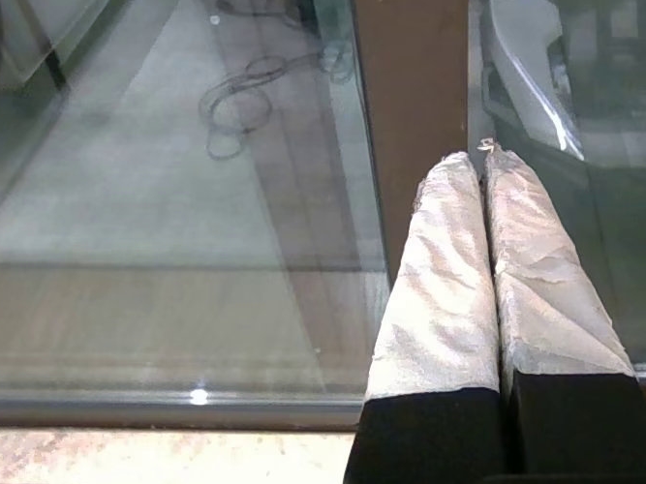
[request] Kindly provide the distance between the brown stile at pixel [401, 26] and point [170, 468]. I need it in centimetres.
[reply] About 78.9 cm
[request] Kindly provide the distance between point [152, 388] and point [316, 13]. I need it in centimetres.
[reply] About 74.4 cm
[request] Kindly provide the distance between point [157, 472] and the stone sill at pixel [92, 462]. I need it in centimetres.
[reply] About 10.5 cm
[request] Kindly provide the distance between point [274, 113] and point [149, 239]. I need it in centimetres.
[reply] About 25.5 cm
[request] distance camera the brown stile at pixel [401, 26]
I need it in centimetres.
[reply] About 43.5 cm
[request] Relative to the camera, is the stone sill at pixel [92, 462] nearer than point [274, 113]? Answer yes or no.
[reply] No
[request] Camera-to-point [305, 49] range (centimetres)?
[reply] About 50.7 cm
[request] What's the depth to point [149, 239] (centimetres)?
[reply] About 74.3 cm
